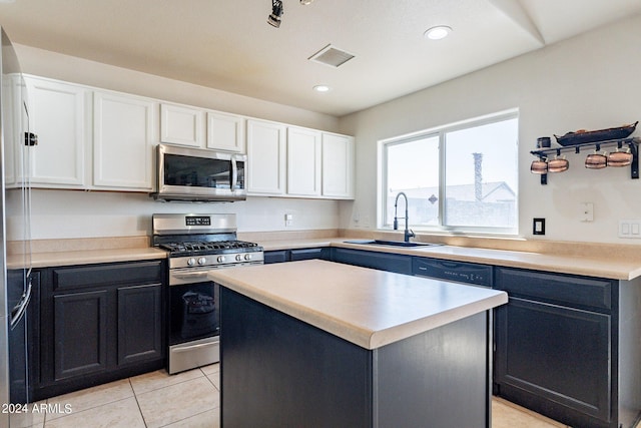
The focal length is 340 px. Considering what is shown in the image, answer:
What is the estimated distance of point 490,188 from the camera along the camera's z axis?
2.99 m

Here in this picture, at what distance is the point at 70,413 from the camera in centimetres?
206

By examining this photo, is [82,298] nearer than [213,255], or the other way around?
[82,298]

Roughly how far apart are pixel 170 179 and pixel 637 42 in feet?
11.1

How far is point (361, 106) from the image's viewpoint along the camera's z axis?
13.2ft

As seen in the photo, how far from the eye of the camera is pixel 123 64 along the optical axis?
2893 millimetres

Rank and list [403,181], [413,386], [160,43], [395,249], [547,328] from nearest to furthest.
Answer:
[413,386]
[547,328]
[160,43]
[395,249]
[403,181]

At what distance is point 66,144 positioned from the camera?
2475mm

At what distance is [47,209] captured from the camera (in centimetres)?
263

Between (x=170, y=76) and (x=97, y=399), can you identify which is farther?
(x=170, y=76)

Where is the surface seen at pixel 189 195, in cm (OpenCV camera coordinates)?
(-112, -15, 293)

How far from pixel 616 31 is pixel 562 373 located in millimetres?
2183

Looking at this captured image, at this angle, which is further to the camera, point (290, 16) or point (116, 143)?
point (116, 143)

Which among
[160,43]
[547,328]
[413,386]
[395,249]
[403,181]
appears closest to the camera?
[413,386]

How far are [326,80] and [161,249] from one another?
6.85 feet

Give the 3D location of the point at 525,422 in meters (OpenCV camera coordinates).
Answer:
(1.19, 1.21, 1.99)

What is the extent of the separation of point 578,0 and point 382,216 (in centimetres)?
247

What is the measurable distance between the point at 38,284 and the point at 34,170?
0.79m

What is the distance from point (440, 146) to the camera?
11.2 feet

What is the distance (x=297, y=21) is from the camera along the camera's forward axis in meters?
2.21

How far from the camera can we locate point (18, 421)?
1.30 m

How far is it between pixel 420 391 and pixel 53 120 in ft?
9.39

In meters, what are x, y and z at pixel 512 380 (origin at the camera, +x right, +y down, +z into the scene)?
(1.20, 1.04, 2.14)
